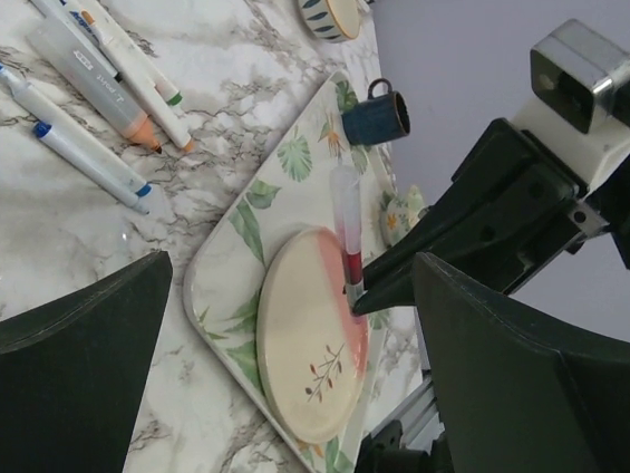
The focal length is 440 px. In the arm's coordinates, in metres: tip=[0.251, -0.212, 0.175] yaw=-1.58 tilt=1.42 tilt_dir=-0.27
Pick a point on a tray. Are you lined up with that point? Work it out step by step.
Tray: at (286, 200)
Going straight down, the gripper lands at: (30, 307)
Gap right in the picture ≈ 0.217 m
Gap up in the picture ≈ 0.141 m
Picture right, in the arm's axes = (cos(yaw), sin(yaw)) = (cos(-1.58), sin(-1.58)) = (-0.009, -1.000)
Picture up, in the arm's axes = (-sin(yaw), cos(yaw)) = (1.000, -0.009)
Move = gap right × picture right + gap up × picture up = 0.217 × (-0.009, -1.000) + 0.141 × (1.000, -0.009) = (0.139, -0.218) m
Target = tip + move = (0.251, -0.212) + (0.139, -0.218) = (0.390, -0.430) m
Length of the move = √(0.139² + (-0.218)²) = 0.259 m
Lined up (within 0.02 m)? 0.259 ≥ 0.02, so no
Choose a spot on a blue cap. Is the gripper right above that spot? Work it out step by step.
Blue cap: at (42, 127)
Going straight down, the gripper lands at: (30, 307)
Gap right in the picture ≈ -0.022 m (measured parallel to the ground, though from here the point appears right of the landing spot)
Gap up in the picture ≈ 0.093 m
Picture right, in the arm's axes = (cos(yaw), sin(yaw)) = (cos(-1.58), sin(-1.58)) = (-0.009, -1.000)
Picture up, in the arm's axes = (-sin(yaw), cos(yaw)) = (1.000, -0.009)
Move = gap right × picture right + gap up × picture up = -0.022 × (-0.009, -1.000) + 0.093 × (1.000, -0.009) = (0.093, 0.021) m
Target = tip + move = (0.251, -0.212) + (0.093, 0.021) = (0.344, -0.191) m
Length of the move = √(0.093² + 0.021²) = 0.095 m
Lined up (within 0.02 m)? 0.095 ≥ 0.02, so no
